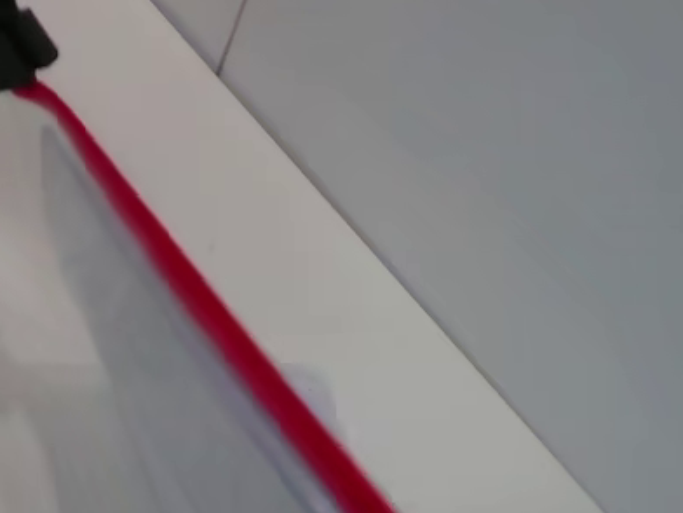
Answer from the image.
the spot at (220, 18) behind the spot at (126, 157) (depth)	104 millimeters
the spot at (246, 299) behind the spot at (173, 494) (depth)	100 millimeters
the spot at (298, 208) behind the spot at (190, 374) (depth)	123 millimeters
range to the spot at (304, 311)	517 millimeters
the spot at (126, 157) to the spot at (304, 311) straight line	126 millimeters
